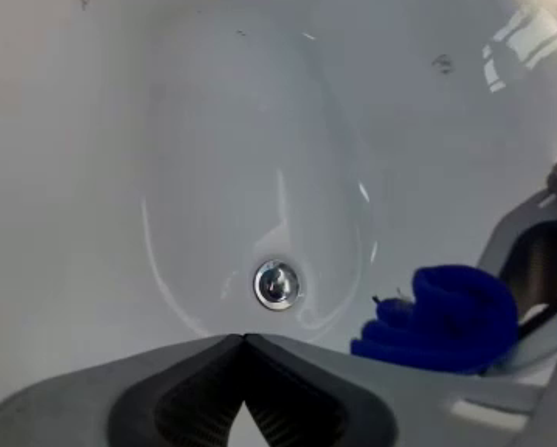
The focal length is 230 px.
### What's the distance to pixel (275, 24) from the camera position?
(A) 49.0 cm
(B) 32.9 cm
A

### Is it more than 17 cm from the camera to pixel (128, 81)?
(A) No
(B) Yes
B

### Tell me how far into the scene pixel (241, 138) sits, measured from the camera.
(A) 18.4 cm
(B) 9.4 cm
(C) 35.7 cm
C

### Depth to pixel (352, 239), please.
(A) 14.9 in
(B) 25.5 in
A

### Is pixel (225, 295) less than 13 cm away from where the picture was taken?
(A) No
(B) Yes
A

